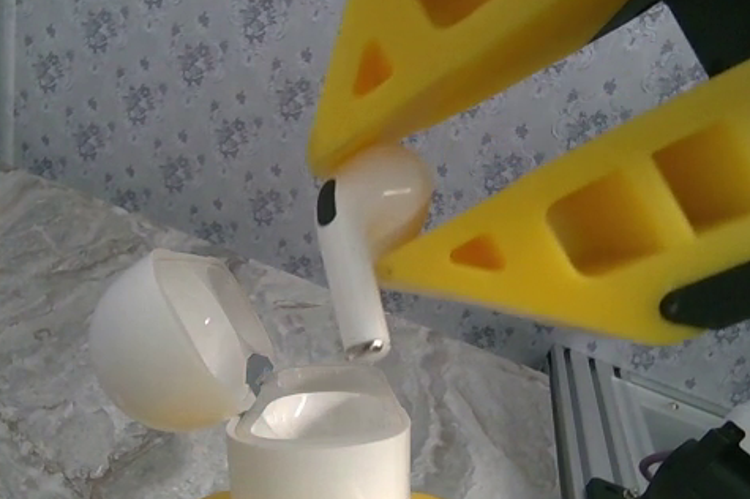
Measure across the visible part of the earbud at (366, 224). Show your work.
True span ≈ 2.6 cm
Edge pixels: (338, 328), (388, 145)
Span in pixels = √((388 - 338)² + (328 - 145)²) = 190 px
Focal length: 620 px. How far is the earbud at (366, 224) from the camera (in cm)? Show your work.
Depth = focal length × true span / span in pixels = 620 × 2.6 / 190 = 8.5 cm
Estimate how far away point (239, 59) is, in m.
0.656
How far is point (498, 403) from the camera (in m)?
0.587
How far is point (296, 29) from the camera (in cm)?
62.7
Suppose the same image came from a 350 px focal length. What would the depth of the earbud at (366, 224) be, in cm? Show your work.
Depth = focal length × true span / span in pixels = 350 × 2.6 / 190 = 4.8 cm
